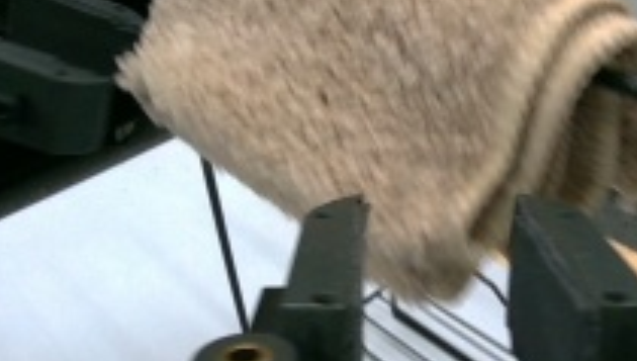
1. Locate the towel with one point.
x=377, y=71
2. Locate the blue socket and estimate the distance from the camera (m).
Not in this picture.
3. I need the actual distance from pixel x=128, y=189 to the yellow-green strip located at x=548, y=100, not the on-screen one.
Not in the image.
